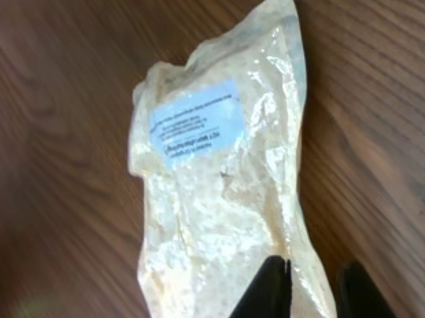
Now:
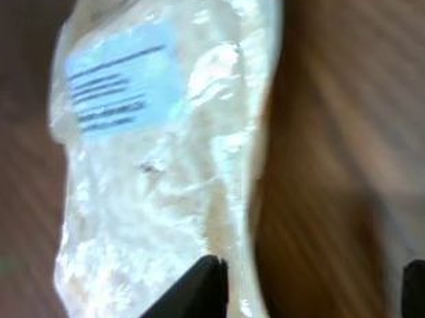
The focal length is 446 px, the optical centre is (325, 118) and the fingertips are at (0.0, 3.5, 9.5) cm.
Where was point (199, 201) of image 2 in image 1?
[259, 193]
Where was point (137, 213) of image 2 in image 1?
[216, 206]
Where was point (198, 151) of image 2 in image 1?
[257, 160]
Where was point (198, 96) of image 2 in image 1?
[256, 124]
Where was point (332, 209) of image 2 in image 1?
[345, 190]
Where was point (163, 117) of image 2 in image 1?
[233, 140]
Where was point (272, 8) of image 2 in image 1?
[299, 68]
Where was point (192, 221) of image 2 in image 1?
[255, 206]
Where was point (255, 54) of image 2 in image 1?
[291, 95]
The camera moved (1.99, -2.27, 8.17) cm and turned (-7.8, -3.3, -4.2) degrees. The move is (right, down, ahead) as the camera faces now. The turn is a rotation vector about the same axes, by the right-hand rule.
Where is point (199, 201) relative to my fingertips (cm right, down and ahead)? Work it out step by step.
Match in image 1: (259, 193)
Lens distortion: small
Without the rotation = (259, 193) rotated by (7.8, 3.3, 4.2) degrees = (283, 127)
Disparity in x = 283 - 199 = 84 px
Pixels from centre = 283 - 325 = -42 px
Depth = (focal length * move right - pixels from centre * move ahead) / disparity = (446 * 1.99 - (-42) * 8.17) / 84 = (887.54 - (-343.14)) / 84 = 1230.68 / 84 = 14.7 cm
Right of the camera = (x - centre x) * depth / focal length = (199 - 325) * 14.7 / 446 = -4.2 cm
Down from the camera = (y - centre y) * depth / focal length = (201 - 118) * 14.7 / 446 = 2.7 cm
From the fingertips = (right, down, depth) - fingertips = (-4.2, 2.7, 14.7) - (0.0, 3.5, 9.5) = (-4.2, -0.8, 5.2) cm
Between the fingers? no
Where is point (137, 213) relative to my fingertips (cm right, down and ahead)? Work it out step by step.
Match in image 1: (216, 206)
Lens distortion: small
Without the rotation = (216, 206) rotated by (7.8, 3.3, 4.2) degrees = (241, 137)
Disparity in x = 241 - 137 = 104 px
Pixels from centre = 241 - 325 = -84 px
Depth = (focal length * move right - pixels from centre * move ahead) / disparity = (446 * 1.99 - (-84) * 8.17) / 104 = (887.54 - (-686.28)) / 104 = 1573.82 / 104 = 15.1 cm
Right of the camera = (x - centre x) * depth / focal length = (137 - 325) * 15.1 / 446 = -6.4 cm
Down from the camera = (y - centre y) * depth / focal length = (213 - 118) * 15.1 / 446 = 3.2 cm
From the fingertips = (right, down, depth) - fingertips = (-6.4, 3.2, 15.1) - (0.0, 3.5, 9.5) = (-6.4, -0.3, 5.6) cm
Between the fingers? no
